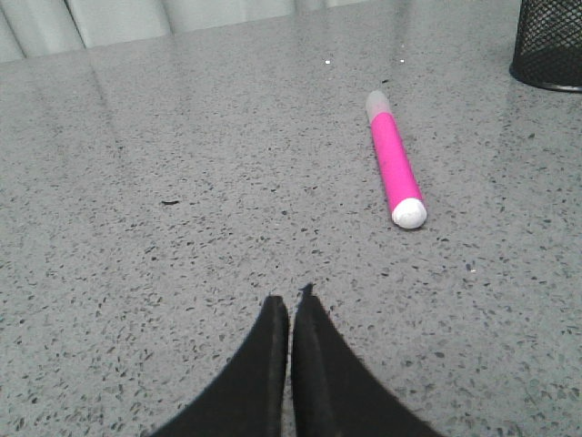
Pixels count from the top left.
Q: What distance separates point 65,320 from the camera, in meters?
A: Point 65,320 sits about 0.190 meters away.
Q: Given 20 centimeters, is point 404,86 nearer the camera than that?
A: No
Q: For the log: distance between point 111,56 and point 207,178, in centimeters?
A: Best guess: 32.7 centimeters.
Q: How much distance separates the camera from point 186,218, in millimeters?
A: Approximately 237 millimeters.
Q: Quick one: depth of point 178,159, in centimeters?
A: I'd say 29.4 centimeters.
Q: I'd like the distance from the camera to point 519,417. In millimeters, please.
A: It's roughly 133 millimeters from the lens.
